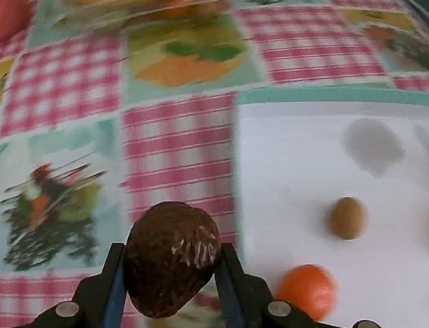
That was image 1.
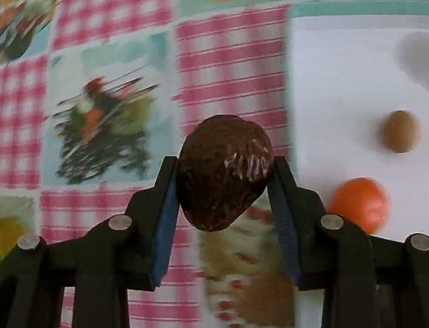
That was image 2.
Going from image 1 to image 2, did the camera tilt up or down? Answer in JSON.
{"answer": "down"}

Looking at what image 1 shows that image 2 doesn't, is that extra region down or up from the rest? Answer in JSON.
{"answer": "up"}

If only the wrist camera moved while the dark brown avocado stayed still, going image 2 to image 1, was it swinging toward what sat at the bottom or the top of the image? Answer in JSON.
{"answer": "the top"}

